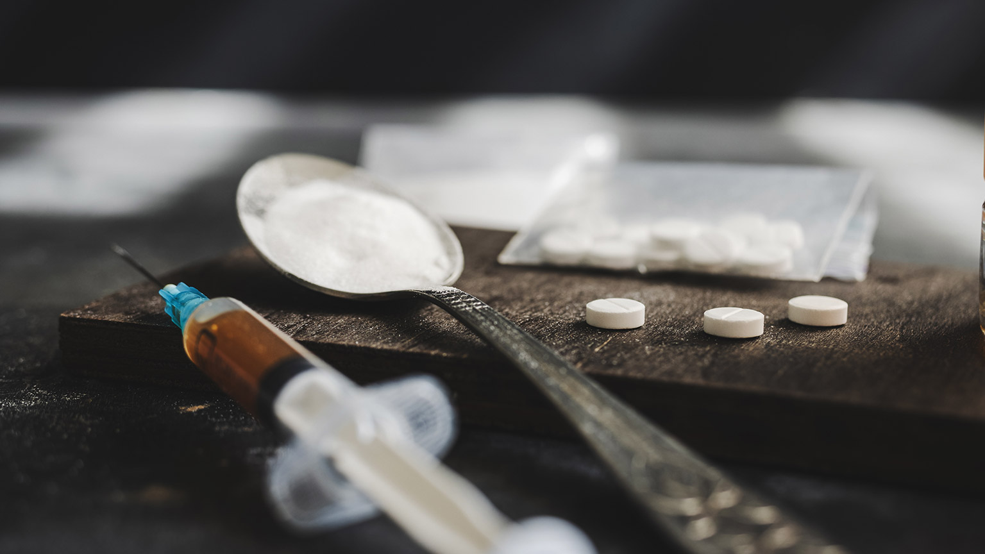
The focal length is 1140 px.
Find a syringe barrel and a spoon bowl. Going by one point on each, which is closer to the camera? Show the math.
Syringe barrel: at (244, 353), depth: about 15.0 cm
Spoon bowl: at (308, 252), depth: about 19.4 cm
Compare the depths: 15.0 < 19.4
Closer to the camera: syringe barrel
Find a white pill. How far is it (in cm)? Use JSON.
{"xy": [615, 313], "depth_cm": 17.2}
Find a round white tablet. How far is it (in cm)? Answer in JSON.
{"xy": [817, 311], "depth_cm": 17.4}
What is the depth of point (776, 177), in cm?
24.3
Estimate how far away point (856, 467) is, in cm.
14.5
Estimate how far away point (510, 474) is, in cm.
14.7
